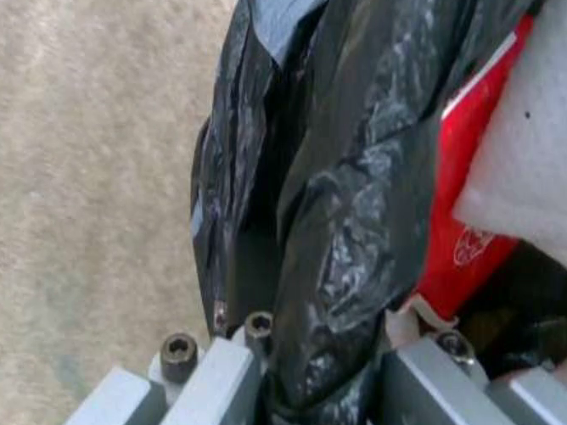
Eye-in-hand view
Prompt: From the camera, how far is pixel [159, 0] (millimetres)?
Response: 335

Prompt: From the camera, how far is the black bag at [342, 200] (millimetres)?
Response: 76

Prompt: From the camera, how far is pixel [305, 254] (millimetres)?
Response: 79

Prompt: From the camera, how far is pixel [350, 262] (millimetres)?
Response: 77

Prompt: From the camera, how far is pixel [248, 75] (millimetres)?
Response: 114

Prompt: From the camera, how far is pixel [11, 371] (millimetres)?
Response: 271

